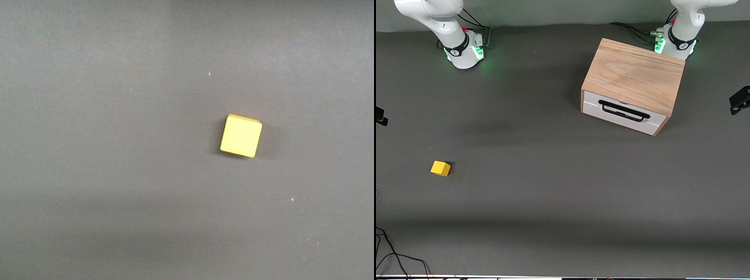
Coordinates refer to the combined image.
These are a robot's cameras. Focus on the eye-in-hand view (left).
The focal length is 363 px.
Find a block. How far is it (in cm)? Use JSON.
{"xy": [241, 136], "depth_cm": 51.5}
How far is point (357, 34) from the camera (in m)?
0.528
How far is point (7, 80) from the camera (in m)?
0.557
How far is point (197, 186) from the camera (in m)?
0.578
